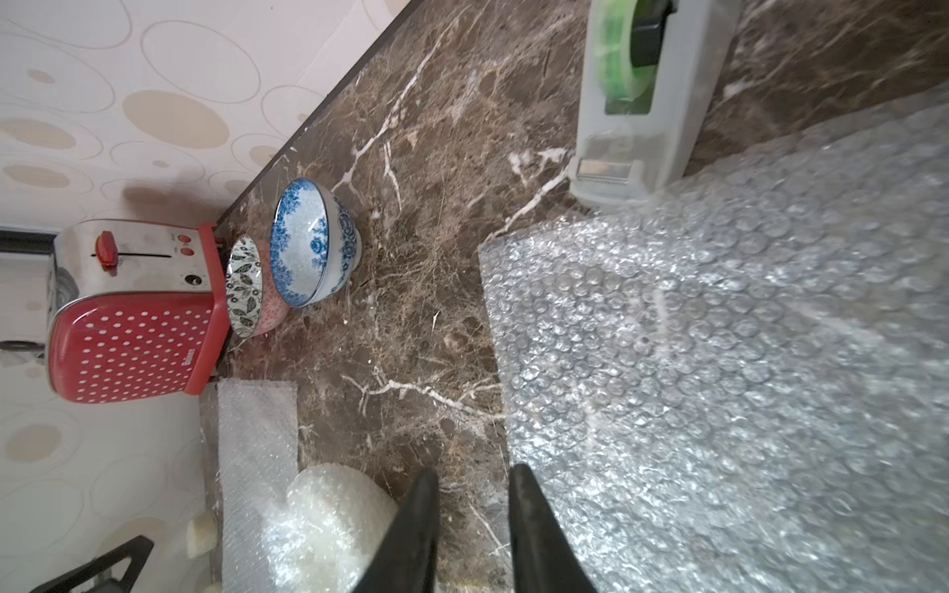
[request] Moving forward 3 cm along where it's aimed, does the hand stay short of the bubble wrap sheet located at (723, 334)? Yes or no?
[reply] yes
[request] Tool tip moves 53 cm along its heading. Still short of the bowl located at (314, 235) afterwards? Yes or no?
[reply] no
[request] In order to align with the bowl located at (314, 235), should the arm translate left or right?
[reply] left
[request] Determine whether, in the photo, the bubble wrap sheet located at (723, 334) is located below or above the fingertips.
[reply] above
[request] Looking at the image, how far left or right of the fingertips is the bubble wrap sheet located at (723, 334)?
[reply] right by 12 cm
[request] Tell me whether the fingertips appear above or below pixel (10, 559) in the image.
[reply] above
